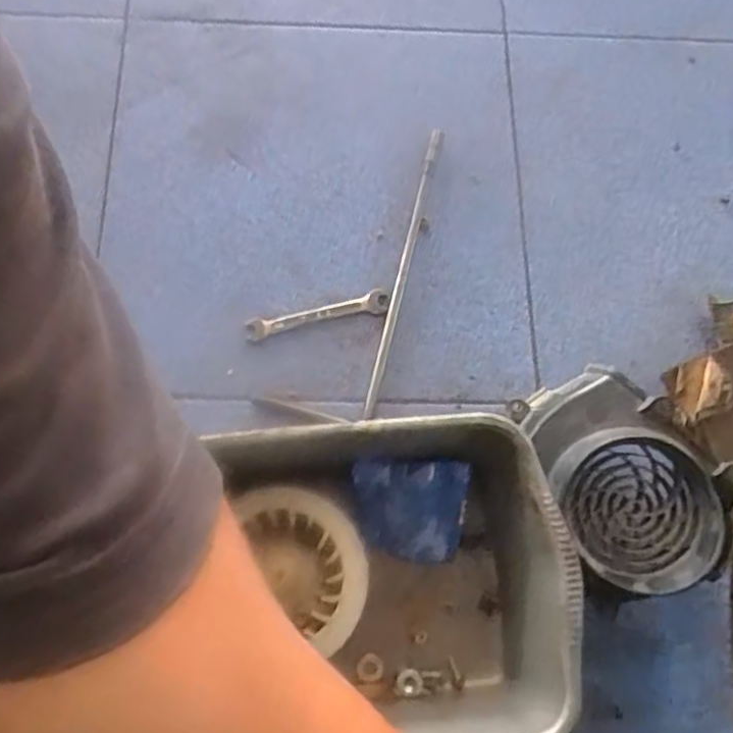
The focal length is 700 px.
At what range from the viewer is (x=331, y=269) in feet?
2.151

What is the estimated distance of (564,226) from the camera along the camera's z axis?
0.695 m

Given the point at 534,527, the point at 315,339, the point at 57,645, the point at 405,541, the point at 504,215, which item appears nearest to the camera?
the point at 57,645

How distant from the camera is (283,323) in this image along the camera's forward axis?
2.085 ft

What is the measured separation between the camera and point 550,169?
0.718 meters

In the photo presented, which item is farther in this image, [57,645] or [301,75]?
[301,75]

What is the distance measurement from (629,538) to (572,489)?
54 millimetres

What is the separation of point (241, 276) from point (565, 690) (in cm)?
42.2

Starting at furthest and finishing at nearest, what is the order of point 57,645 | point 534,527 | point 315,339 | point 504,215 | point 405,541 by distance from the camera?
point 504,215
point 315,339
point 405,541
point 534,527
point 57,645

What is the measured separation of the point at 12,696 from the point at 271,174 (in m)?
0.605

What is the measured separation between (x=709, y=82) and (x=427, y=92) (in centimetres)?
29.6

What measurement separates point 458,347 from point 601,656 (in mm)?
273

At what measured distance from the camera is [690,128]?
28.57 inches

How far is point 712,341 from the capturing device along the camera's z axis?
65.7cm

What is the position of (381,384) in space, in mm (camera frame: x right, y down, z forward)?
(13, 16, 635)

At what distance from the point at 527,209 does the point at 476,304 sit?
12.7 centimetres

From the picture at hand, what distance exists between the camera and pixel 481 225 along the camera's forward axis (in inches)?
26.94

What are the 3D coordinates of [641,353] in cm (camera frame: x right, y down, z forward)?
(25.1, -1.3, 65.9)

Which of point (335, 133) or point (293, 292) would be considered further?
point (335, 133)

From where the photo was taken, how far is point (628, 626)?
59.2 cm

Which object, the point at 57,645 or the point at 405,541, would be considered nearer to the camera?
the point at 57,645

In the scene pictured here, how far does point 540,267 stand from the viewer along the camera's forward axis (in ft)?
2.243

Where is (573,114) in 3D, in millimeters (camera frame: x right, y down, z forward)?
(218, -266, 733)
